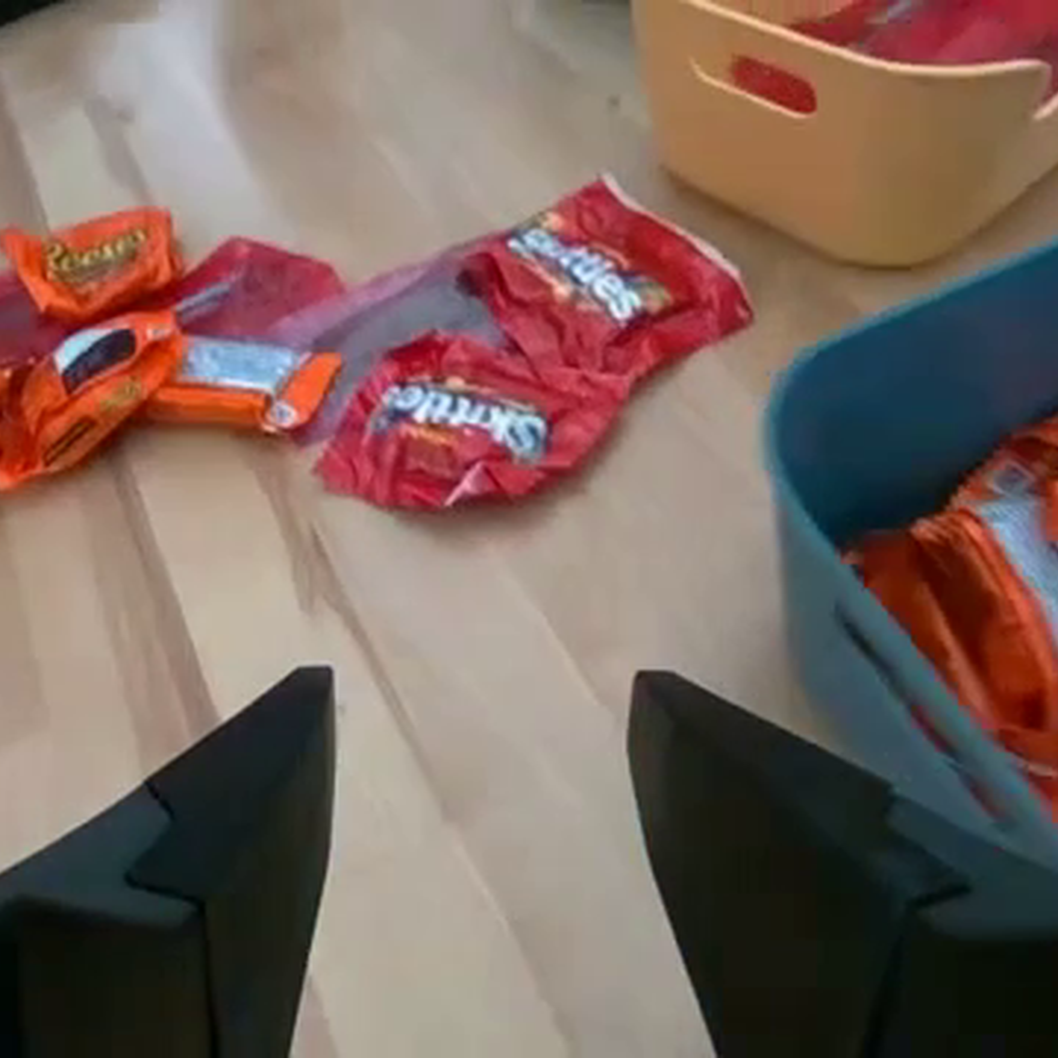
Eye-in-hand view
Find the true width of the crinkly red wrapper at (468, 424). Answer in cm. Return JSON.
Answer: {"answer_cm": 7.7}
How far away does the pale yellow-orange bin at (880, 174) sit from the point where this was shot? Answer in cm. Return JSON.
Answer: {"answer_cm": 27.7}
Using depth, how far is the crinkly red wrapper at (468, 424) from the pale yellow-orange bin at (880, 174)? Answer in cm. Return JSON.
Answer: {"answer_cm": 14.0}
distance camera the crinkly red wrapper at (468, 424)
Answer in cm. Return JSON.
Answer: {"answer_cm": 29.1}
